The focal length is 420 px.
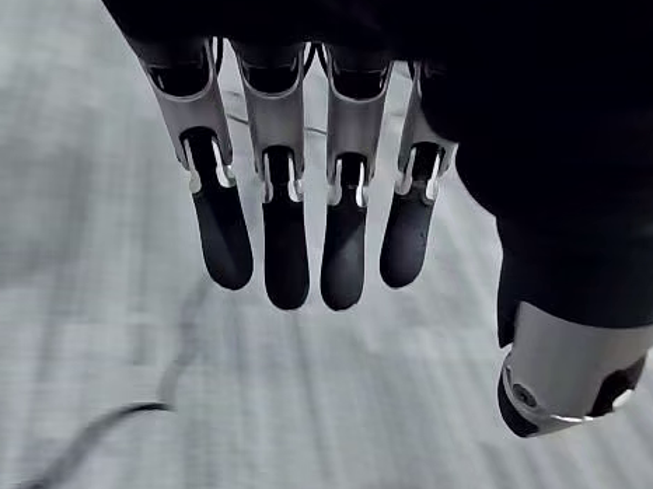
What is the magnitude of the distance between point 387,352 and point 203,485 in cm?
32.2

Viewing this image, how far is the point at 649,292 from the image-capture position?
10.3cm

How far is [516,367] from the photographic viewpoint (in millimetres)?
154

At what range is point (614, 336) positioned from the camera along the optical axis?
11.9 cm

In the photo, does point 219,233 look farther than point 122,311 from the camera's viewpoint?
No

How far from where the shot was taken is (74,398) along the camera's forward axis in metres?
0.55

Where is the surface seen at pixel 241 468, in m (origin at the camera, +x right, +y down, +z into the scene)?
(-0.103, 0.277, 0.538)

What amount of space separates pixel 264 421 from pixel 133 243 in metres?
0.37

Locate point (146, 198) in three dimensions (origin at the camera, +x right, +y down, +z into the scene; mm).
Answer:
(-324, -85, 802)

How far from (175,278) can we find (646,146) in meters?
0.71

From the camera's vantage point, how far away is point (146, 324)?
25.20 inches

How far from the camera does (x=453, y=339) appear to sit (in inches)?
29.20

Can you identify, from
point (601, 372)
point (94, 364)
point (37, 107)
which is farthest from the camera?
point (37, 107)

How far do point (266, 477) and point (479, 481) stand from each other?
0.30 meters

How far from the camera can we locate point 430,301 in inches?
30.65

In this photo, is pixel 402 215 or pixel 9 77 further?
pixel 9 77

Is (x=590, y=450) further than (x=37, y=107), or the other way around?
(x=37, y=107)

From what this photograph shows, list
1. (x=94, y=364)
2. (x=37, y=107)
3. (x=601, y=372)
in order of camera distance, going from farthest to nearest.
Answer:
1. (x=37, y=107)
2. (x=94, y=364)
3. (x=601, y=372)

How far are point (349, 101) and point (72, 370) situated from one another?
0.59 m

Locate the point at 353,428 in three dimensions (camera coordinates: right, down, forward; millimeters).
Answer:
(40, 262, 605)

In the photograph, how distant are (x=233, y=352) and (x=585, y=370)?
566 mm

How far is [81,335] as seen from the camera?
1.995 ft

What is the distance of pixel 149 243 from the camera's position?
0.74 m
